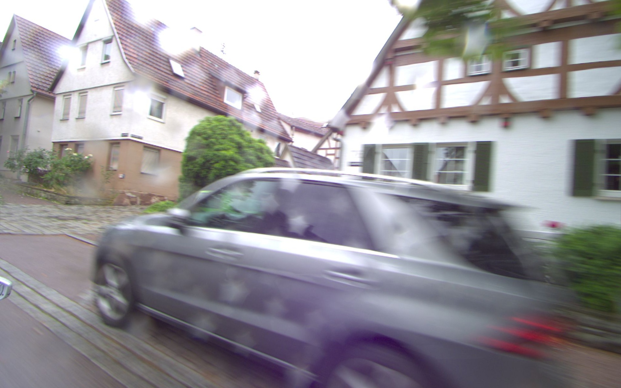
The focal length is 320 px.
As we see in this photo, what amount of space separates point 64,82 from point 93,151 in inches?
198

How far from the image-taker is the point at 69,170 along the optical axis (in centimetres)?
1525

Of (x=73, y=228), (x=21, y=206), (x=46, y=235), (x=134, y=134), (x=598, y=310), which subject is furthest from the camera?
(x=134, y=134)

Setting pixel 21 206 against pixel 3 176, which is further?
pixel 3 176

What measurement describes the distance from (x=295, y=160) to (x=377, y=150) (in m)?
7.32

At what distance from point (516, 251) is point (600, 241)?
5.23 m

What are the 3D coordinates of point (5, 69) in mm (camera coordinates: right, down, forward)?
(-21088, -8871, 21987)

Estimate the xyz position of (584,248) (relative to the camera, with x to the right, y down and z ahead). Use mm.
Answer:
(4663, 749, 5455)

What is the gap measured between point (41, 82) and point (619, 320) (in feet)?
92.3

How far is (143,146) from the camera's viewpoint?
15547 millimetres

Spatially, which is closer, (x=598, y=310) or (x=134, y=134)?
(x=598, y=310)

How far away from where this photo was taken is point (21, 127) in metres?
20.3

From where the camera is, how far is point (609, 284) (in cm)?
492

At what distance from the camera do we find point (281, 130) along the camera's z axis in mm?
24650

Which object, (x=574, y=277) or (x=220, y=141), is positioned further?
(x=220, y=141)

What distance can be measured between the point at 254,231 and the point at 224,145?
31.7 ft

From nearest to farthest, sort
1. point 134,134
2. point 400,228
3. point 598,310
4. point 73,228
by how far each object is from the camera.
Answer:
point 400,228 < point 598,310 < point 73,228 < point 134,134

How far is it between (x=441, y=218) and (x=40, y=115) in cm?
2611

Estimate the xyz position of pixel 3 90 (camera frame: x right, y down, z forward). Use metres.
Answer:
(-21.25, -7.44, 21.95)

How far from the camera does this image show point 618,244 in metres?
5.09

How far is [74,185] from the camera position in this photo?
15032 mm

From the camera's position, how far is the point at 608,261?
508 cm

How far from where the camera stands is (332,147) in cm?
2067
